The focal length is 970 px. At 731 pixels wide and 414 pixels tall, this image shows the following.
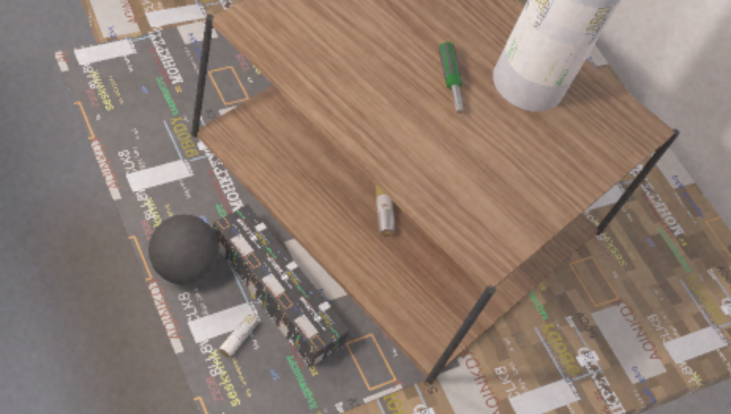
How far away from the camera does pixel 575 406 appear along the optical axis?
1.058m

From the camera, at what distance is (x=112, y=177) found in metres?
1.082

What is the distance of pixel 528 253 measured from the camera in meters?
0.903

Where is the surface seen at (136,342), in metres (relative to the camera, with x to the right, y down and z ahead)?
(-0.417, 0.246, 1.759)

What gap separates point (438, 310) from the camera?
107.4 centimetres

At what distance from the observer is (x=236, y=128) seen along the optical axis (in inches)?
45.22

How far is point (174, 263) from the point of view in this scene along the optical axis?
0.976 meters

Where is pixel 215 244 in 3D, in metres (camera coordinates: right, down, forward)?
(-0.155, 0.038, 1.001)

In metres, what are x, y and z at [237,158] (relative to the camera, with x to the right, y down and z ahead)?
(-0.149, -0.056, 1.125)

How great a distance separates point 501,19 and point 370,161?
0.263 metres

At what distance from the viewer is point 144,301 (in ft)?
5.926

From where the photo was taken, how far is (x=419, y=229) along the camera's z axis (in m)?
1.127

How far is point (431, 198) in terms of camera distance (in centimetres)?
91.4
